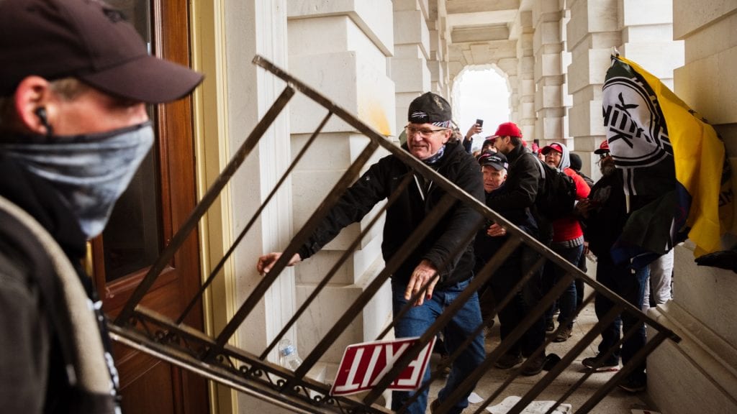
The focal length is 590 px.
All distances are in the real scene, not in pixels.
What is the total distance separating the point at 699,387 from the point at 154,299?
2.60m

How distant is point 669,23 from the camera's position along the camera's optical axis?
264 inches

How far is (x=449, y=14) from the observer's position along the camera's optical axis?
18938 millimetres

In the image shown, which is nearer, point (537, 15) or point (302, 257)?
point (302, 257)

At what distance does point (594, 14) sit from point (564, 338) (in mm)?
4257

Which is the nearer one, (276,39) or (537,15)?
(276,39)

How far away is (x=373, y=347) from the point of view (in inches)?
77.3

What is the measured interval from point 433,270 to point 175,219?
1112 mm

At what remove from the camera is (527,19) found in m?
16.8

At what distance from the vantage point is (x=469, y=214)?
2691 millimetres

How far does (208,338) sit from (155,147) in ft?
3.13

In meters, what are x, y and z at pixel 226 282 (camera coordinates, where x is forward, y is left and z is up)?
(2.82, 0.68, -0.36)

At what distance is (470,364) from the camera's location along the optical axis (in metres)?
3.22

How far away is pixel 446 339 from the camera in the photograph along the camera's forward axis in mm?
3305

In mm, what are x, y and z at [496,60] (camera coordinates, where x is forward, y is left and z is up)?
(25906, -5628, 6416)

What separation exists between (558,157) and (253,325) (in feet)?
13.0

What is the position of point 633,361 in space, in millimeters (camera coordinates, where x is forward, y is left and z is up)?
(2176, -976, -568)

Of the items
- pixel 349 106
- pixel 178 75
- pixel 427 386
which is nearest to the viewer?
pixel 178 75

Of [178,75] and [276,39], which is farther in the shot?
[276,39]

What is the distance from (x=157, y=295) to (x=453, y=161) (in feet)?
5.20

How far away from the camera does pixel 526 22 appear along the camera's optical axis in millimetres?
16750

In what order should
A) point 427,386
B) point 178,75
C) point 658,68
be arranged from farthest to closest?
point 658,68 → point 427,386 → point 178,75

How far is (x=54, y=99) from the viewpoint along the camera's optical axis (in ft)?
2.91
